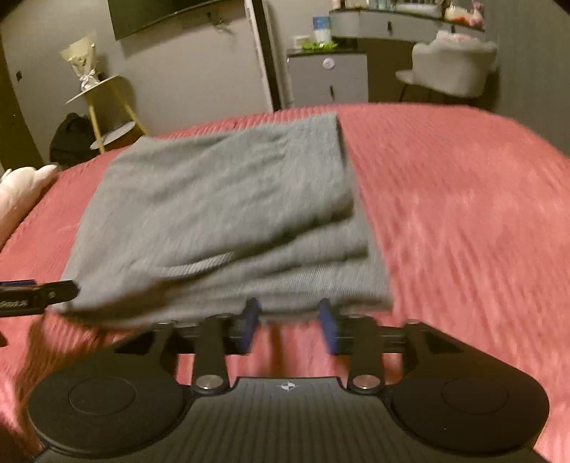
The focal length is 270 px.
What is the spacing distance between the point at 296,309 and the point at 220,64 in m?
1.82

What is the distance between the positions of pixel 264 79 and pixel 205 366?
1.57 metres

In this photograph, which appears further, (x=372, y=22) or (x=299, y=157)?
(x=372, y=22)

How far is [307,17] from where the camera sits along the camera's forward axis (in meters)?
1.14

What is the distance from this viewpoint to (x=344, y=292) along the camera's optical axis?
18.1 cm

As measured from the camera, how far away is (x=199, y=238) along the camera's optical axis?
180 millimetres

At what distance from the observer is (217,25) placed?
4.025ft

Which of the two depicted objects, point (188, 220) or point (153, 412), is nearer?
point (153, 412)

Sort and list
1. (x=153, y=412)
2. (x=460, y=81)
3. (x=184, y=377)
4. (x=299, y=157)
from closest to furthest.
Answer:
1. (x=153, y=412)
2. (x=184, y=377)
3. (x=299, y=157)
4. (x=460, y=81)

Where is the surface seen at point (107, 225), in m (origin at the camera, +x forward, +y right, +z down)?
(0.245, -0.203, -0.020)

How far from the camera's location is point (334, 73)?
111.9cm

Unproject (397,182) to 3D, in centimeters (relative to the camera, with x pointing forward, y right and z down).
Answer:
(29.7, 12.9, -7.4)

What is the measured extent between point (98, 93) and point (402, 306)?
2.21 meters

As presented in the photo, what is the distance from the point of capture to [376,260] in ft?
0.64

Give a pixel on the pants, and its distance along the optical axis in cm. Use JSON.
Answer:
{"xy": [221, 207], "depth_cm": 22.0}

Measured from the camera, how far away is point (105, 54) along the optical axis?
118.7 centimetres

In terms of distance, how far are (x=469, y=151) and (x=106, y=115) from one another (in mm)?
2218

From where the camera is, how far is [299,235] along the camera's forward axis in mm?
192
